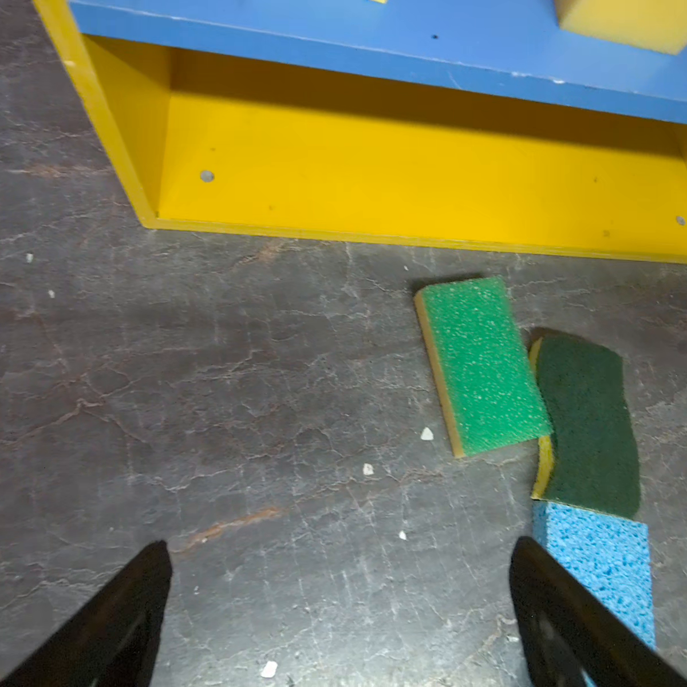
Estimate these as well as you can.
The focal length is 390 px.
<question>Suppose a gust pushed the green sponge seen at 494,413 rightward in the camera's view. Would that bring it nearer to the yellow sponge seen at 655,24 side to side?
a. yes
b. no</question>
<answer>a</answer>
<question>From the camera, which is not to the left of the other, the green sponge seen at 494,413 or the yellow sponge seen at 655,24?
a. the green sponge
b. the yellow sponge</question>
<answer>b</answer>
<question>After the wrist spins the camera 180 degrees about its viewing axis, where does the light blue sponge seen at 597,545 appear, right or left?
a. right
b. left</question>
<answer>b</answer>
